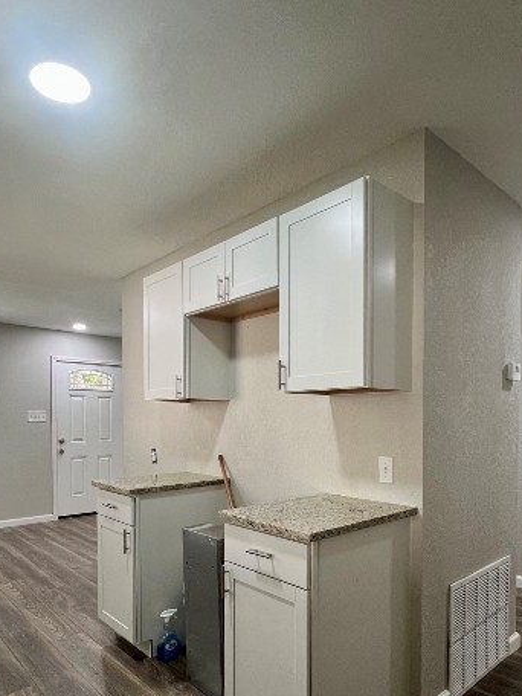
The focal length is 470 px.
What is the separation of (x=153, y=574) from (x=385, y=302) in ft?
6.22

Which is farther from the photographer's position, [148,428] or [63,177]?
[148,428]

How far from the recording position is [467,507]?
6.99 ft

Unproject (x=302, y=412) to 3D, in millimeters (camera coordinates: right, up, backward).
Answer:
(232, -377, -2511)

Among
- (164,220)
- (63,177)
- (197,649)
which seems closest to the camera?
(197,649)

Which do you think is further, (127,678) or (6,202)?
(6,202)

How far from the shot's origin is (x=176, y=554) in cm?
256

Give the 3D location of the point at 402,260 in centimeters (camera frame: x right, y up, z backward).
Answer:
(60, 34, -205)

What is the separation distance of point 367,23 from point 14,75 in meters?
1.21

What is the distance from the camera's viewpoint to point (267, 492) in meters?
2.68

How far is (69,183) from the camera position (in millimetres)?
2678

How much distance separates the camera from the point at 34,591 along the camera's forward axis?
3402mm

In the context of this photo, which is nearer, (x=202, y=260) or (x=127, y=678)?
(x=127, y=678)

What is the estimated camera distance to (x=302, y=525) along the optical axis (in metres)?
1.60

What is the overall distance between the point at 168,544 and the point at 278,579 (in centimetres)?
116

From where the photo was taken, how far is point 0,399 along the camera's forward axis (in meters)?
5.87

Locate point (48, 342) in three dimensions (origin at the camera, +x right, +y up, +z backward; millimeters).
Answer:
(-2806, -16, -6389)

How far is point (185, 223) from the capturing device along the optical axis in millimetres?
3174

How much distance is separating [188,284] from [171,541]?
1.53 metres

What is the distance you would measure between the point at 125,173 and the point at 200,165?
1.28 ft

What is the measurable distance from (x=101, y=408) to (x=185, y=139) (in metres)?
5.18

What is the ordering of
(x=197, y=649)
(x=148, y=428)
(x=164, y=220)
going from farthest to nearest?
(x=148, y=428) > (x=164, y=220) > (x=197, y=649)

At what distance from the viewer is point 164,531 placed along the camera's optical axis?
2.53 meters
